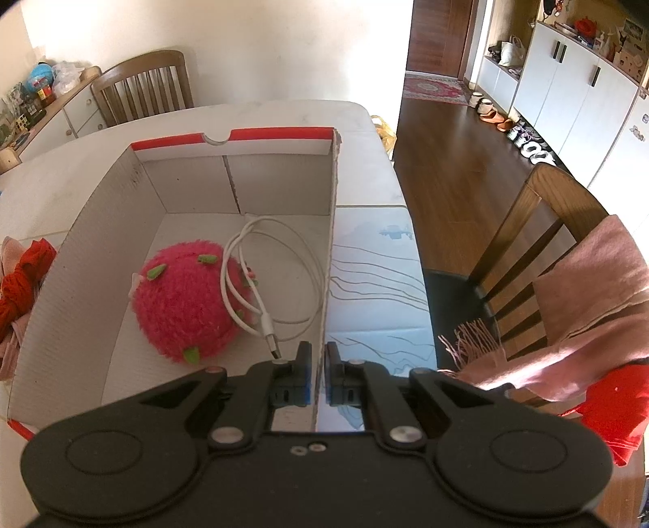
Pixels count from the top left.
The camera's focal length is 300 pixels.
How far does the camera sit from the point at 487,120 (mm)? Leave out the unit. 1792
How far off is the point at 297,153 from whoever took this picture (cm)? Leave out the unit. 24.2
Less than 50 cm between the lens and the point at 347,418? yes
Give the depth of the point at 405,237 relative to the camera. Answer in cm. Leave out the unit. 30.1
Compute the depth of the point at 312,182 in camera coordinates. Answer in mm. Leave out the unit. 271
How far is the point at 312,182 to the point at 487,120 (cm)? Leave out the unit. 226.3
